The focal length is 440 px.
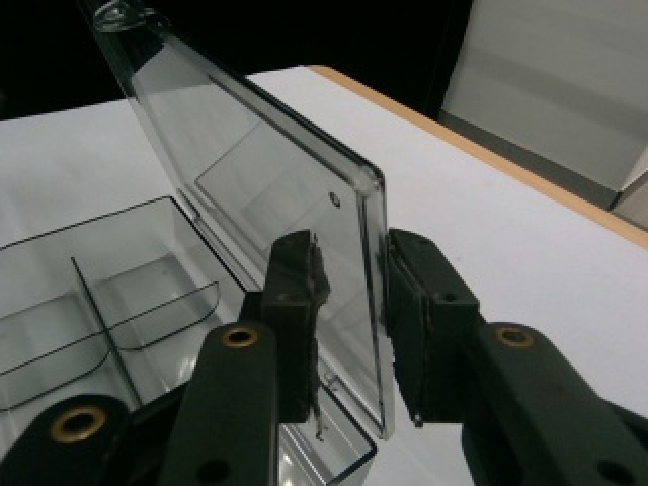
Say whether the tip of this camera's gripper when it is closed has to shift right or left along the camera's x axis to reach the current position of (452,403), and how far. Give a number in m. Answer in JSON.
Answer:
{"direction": "right", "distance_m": 0.017}

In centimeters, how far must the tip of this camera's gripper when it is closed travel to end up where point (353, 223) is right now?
3.5

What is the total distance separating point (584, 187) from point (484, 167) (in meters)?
1.405

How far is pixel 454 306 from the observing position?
7.3 cm

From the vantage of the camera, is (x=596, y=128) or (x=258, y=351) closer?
(x=258, y=351)

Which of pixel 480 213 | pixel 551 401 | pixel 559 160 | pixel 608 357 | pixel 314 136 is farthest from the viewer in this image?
pixel 559 160

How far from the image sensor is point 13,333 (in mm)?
226

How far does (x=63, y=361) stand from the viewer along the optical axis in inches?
7.93

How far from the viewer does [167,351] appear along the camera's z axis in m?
0.227

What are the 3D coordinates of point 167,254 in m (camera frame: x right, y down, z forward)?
(-0.100, 0.007, 0.278)

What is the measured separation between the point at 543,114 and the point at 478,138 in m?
0.264

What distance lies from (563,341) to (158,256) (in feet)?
0.815

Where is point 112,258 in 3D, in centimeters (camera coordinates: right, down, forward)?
(-12.4, 0.9, 25.4)

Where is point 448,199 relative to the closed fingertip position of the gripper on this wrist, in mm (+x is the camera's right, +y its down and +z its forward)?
(94, -42, 245)

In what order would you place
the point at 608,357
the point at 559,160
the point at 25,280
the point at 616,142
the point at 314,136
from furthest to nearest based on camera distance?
the point at 559,160
the point at 616,142
the point at 608,357
the point at 25,280
the point at 314,136

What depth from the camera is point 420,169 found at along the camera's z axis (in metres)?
0.390

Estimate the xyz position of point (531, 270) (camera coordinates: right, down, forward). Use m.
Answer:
(0.141, 0.018, 0.302)

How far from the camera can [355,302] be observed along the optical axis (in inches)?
3.62

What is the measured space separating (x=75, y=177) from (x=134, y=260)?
0.410 feet

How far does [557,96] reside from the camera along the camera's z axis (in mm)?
1498

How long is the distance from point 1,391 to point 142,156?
0.229m

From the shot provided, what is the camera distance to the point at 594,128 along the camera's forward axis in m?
1.472

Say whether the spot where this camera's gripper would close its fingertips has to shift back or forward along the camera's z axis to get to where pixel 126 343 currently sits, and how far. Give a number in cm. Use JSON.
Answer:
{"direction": "forward", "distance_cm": 11.4}

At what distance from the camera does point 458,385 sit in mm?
75

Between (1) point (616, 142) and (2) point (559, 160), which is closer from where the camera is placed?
(1) point (616, 142)

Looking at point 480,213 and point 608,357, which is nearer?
point 608,357

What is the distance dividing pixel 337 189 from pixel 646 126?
1675mm
